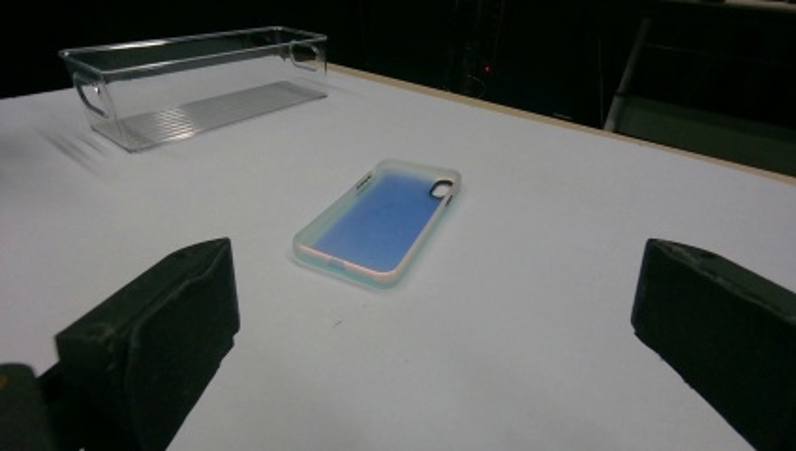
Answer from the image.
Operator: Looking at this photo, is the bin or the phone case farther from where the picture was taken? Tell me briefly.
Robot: The bin, it's more distant.
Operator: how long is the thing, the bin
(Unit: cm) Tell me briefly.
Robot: It's about 26 centimeters long.
